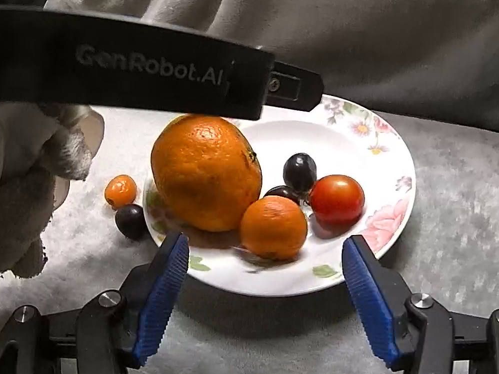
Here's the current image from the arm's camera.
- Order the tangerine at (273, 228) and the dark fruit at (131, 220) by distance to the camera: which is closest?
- The tangerine
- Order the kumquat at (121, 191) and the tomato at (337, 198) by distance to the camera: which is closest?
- The tomato
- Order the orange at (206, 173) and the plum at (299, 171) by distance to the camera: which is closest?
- The orange
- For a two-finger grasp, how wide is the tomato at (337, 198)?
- 3.3 cm
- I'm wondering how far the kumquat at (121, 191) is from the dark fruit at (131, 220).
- 3.5 cm
